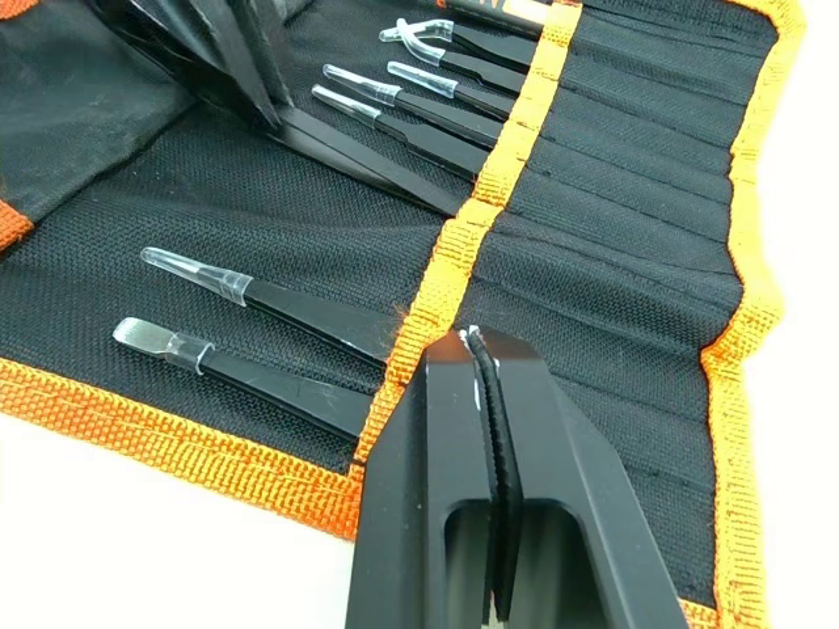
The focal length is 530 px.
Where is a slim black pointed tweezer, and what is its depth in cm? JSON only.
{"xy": [362, 333], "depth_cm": 10.7}
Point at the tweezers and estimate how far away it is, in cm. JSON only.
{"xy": [511, 51], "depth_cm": 16.2}
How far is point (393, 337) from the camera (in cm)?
10.7
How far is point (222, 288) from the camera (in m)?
0.108
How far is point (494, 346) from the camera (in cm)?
8.4
